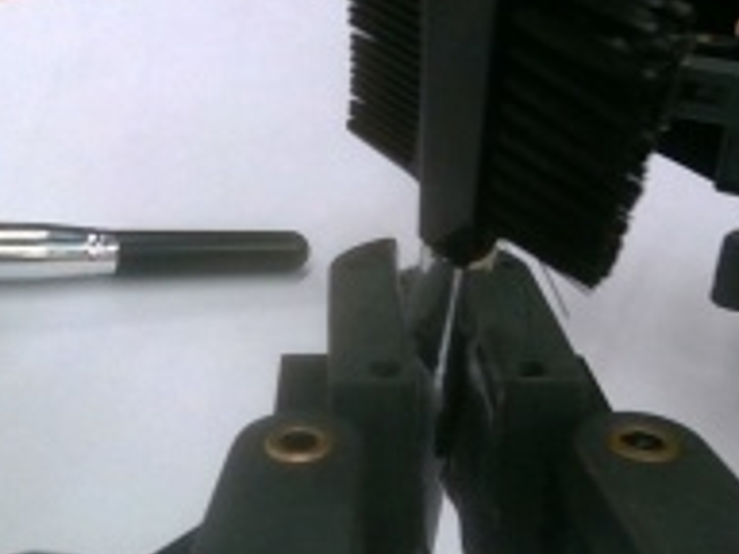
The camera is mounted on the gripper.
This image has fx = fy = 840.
> What distance separates the surface at [425, 448] from the camera, in cm? Leave out the unit.
8.1
> What distance separates the surface at [51, 286] from the camera, in cm? Leave out the unit.
29.9
> What distance separates the surface at [86, 40] from the camera, in cm? Leave out the unit.
44.0
> What distance separates the surface at [263, 144] from the camera, in cm? Leave out the unit.
41.4
> What distance separates the surface at [213, 305] from the camera, in cm? Leave out the unit.
31.6
> What distance separates the surface at [63, 275] from the camera, in cm? Leave out the unit.
29.7
> How far off is the surface at [305, 317] from whoever took this picture, in cm? Leave out the unit.
32.7
> How far off is the surface at [51, 286] from the surface at [86, 40], in cm? Leave out the unit.
19.6
